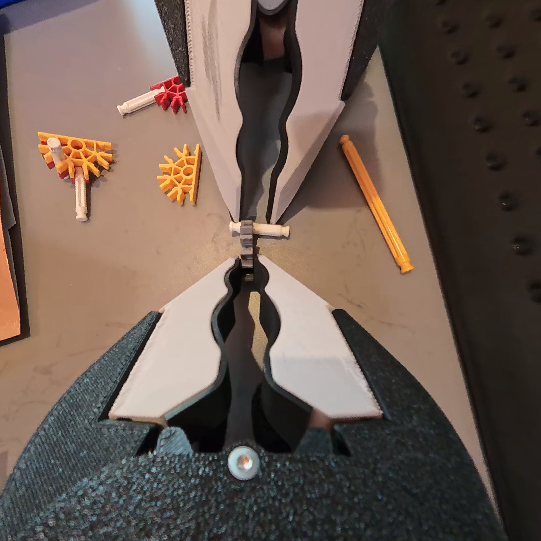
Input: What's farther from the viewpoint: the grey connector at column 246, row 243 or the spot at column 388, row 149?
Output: The spot at column 388, row 149
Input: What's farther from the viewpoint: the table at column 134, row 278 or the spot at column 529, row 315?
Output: The table at column 134, row 278
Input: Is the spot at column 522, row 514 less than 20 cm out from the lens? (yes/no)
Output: Yes
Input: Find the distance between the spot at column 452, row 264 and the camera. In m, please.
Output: ~0.143 m
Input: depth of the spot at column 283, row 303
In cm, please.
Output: ~9.8 cm
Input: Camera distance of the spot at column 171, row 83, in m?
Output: ~0.184 m
